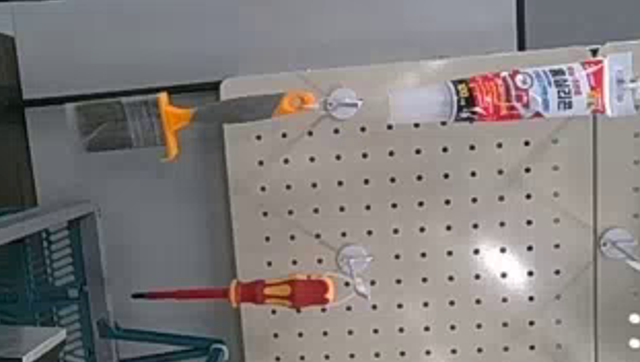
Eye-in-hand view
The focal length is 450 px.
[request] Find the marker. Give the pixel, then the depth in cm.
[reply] I don't see any marker in this image.
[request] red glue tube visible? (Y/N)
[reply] Y
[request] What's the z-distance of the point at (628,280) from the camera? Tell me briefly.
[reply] 51.7 cm, roughly.
